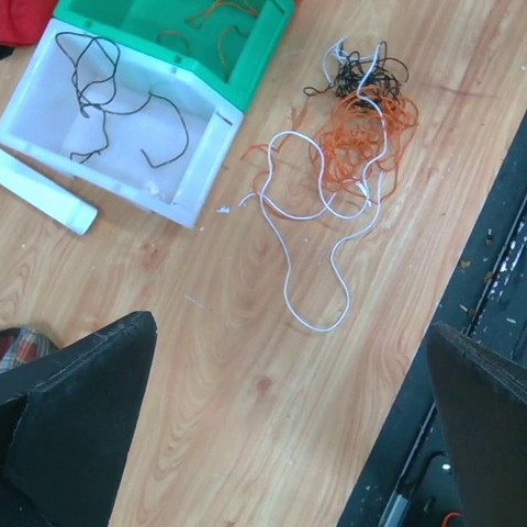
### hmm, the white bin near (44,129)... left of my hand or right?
Left, I think.

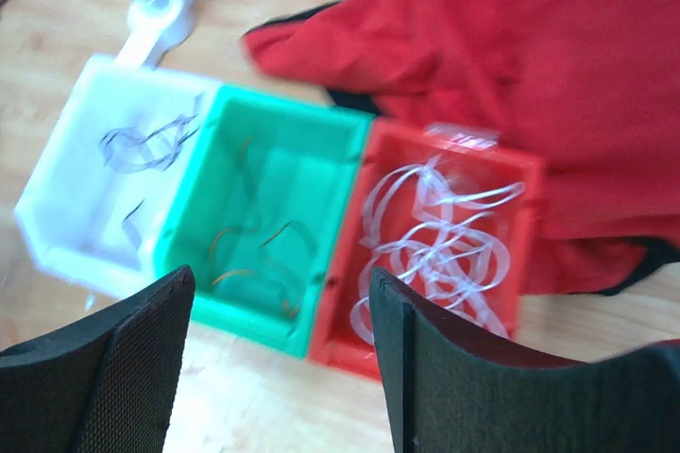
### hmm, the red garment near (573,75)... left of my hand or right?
Right, I think.

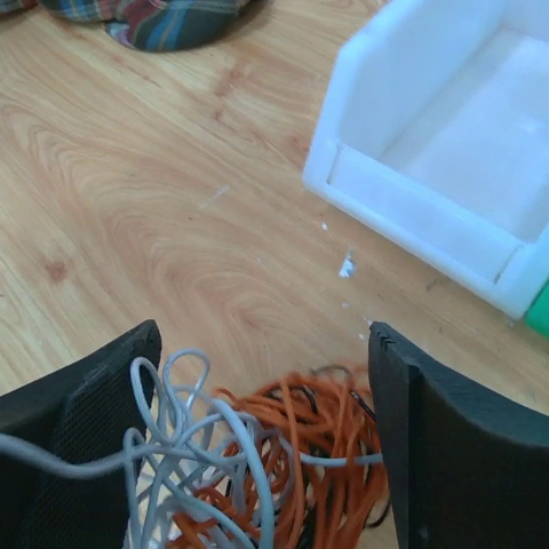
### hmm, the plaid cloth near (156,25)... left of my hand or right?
Left, I think.

